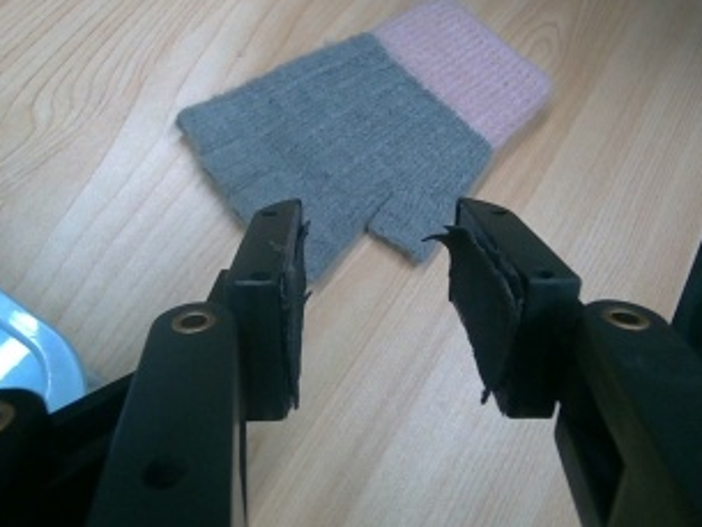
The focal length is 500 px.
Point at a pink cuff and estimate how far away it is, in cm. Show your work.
Position in the image: (454, 56)
Edges: (405, 12), (529, 118)
Apparent span = √((529 - 405)² + (118 - 12)²) = 163 px
Real span ≈ 8.6 cm
Depth = focal length · real span / apparent span = 500 · 8.6 / 163 = 26.4 cm
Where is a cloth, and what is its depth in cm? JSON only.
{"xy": [364, 130], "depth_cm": 23.2}
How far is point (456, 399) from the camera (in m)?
0.199
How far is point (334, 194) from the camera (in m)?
0.220
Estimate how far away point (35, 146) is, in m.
0.206
